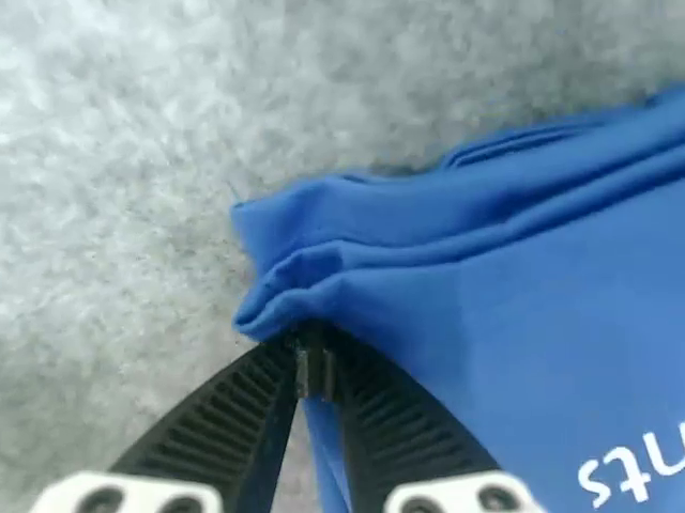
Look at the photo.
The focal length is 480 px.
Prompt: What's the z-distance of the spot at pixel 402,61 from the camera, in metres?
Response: About 0.098 metres.

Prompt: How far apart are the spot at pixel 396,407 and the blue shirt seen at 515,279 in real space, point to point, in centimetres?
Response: About 4.0 centimetres.

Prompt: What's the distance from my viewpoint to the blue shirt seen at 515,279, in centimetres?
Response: About 11.0 centimetres.

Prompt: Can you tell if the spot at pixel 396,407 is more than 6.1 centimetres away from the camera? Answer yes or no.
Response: Yes.

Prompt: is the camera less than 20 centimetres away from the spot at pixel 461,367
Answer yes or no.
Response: Yes.

